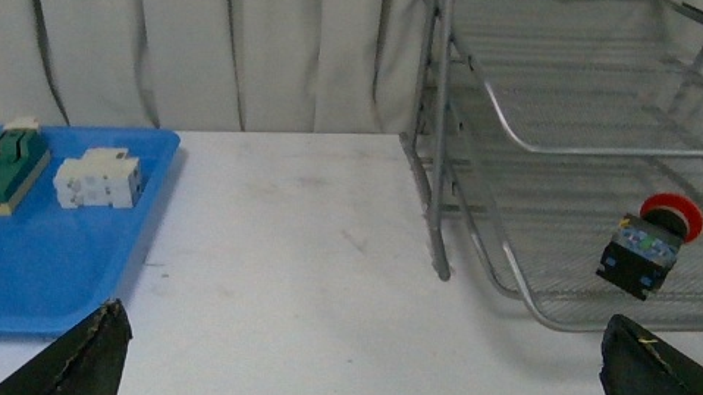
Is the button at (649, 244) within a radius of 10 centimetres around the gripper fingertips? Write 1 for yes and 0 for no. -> 0
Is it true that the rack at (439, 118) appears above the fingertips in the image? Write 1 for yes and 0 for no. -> 1.
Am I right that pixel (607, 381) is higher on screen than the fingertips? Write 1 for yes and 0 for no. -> 0.
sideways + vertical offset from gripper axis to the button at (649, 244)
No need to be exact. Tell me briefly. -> It's 0.21 metres right and 0.14 metres down.
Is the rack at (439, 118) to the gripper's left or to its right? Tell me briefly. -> Measured against the claw, the rack at (439, 118) lies right.
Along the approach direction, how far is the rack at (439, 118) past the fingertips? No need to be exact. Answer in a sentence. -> In the pointing direction, the distance still to close between the jaws and the rack at (439, 118) is 0.40 metres.
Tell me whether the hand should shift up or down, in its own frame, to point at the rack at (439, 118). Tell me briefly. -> It's down in the gripper's frame.
